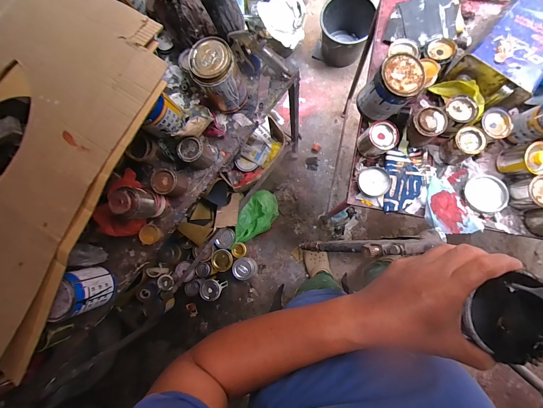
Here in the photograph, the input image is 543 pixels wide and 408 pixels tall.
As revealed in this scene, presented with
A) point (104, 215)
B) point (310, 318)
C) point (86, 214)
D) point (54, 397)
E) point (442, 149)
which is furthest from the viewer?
point (54, 397)

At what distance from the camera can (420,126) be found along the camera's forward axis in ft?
2.007

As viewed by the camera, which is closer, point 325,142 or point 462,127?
point 462,127

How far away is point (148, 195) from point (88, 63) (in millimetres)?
296

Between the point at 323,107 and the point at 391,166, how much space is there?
0.844m

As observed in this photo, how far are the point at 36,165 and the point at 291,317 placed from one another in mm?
545

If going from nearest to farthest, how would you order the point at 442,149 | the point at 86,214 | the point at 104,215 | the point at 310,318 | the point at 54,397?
the point at 310,318, the point at 86,214, the point at 104,215, the point at 442,149, the point at 54,397

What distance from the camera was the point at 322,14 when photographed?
1.225 metres

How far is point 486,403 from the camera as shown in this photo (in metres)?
0.295

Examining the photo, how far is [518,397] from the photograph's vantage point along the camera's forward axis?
1.146 meters

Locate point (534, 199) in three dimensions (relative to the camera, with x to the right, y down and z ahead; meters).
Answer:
(0.575, -0.010, 0.574)

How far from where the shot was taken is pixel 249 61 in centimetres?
69.1

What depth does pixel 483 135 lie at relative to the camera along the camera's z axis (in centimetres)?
59.5

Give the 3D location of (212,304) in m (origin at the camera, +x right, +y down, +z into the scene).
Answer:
(-0.293, 0.494, 1.296)

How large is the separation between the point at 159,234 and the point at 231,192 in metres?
0.530

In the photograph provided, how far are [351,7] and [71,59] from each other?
1266 millimetres

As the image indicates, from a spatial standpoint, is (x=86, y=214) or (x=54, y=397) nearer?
(x=86, y=214)

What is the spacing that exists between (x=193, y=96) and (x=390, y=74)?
509 millimetres

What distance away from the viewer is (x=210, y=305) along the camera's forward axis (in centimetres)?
131.4

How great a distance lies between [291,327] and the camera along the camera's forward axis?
30.6cm

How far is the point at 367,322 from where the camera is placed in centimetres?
27.3

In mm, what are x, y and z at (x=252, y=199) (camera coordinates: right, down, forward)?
(-90, -21, 1255)
